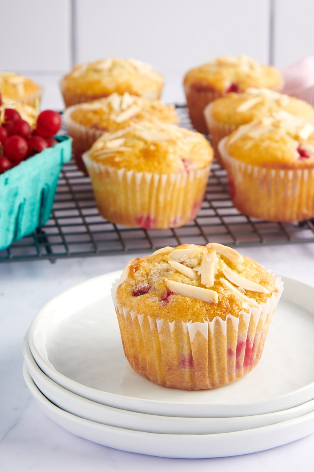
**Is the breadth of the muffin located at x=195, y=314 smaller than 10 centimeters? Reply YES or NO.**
YES

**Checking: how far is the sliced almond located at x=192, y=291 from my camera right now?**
About 37.7 centimeters

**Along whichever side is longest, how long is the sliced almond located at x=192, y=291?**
About 2.2 centimeters

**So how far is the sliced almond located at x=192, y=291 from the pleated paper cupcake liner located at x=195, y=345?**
About 2.2 centimeters

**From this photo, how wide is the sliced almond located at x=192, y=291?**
About 0.5 centimeters

